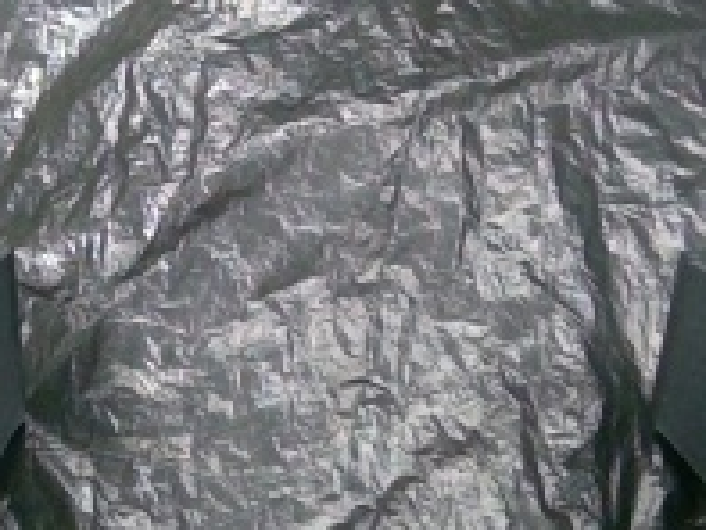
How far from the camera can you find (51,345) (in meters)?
0.098

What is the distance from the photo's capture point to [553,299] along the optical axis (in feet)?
0.359

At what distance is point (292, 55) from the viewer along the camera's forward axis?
12.0 cm

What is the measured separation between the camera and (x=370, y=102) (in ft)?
0.388

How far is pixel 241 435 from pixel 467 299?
0.035 m

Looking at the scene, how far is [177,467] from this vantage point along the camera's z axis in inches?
3.72

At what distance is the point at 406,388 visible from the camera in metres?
0.102

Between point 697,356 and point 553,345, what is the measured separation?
2.3cm

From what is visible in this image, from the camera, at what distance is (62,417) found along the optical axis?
0.311 feet

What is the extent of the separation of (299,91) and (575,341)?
0.053 m

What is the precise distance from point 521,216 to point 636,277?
1.7 centimetres

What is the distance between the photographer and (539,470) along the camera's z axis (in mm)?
100

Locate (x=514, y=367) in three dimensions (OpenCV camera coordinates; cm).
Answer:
(2.0, 1.3, 10.5)

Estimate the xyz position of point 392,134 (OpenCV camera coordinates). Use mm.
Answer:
(6, -20, 116)

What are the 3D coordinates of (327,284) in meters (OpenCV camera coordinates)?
(-0.004, 0.003, 0.106)

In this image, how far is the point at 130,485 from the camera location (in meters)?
0.093

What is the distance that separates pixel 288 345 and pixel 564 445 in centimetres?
3.7

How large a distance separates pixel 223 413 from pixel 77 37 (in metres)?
0.064
